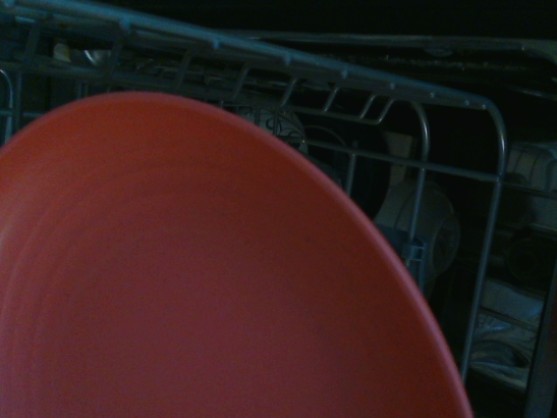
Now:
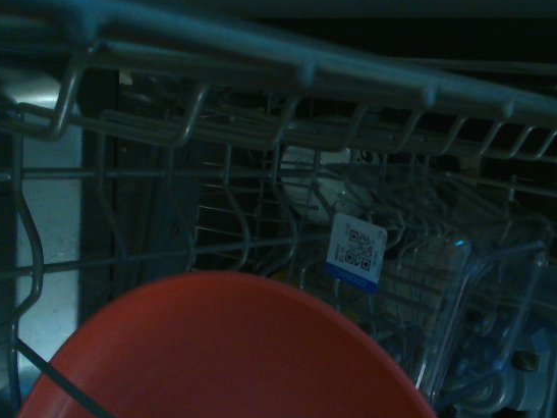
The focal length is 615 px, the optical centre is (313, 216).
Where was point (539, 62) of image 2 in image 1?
[366, 30]
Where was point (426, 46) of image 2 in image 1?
[285, 16]
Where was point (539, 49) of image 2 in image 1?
[365, 17]
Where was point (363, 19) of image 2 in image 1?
out of view
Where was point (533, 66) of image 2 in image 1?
[363, 34]
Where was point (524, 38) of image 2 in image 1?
[354, 7]
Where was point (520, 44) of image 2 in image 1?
[352, 13]
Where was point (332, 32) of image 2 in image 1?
[218, 4]
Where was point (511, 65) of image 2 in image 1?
[348, 34]
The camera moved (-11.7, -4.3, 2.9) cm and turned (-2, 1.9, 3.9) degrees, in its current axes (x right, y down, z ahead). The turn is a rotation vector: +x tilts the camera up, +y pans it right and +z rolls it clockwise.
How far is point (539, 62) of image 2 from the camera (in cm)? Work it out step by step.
Match in image 1: (366, 30)
Lens distortion: small
Without the rotation = (366, 30) rotated by (2, -1.9, -3.9) degrees = (332, 4)
Parallax in x = 332 - 539 = -207 px
Pixels from centre = 332 - 313 = 19 px
Depth = (focal length * move right - pixels from centre * move ahead) / parallax = (615 * (-11.7) - 19 * 2.9) / (-207) = (-7195.5 - 55.1) / (-207) = -7250.6 / (-207) = 35.0 cm
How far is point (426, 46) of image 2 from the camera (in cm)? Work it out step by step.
Match in image 1: (285, 16)
Lens distortion: small
Without the rotation = (285, 16) rotated by (2, -1.9, -3.9) degrees = (250, -5)
Parallax in x = 250 - 426 = -176 px
Pixels from centre = 250 - 313 = -63 px
Depth = (focal length * move right - pixels from centre * move ahead) / parallax = (615 * (-11.7) - (-63) * 2.9) / (-176) = (-7195.5 - (-182.7)) / (-176) = -7012.8 / (-176) = 39.8 cm
